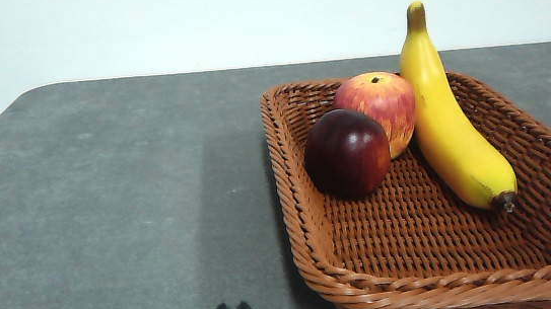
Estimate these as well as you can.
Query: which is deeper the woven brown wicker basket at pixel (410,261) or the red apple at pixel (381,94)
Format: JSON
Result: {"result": "red apple"}
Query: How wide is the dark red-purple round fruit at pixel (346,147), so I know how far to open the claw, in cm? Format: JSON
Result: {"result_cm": 6.2}
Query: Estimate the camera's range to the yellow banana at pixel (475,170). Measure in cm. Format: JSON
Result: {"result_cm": 31.6}
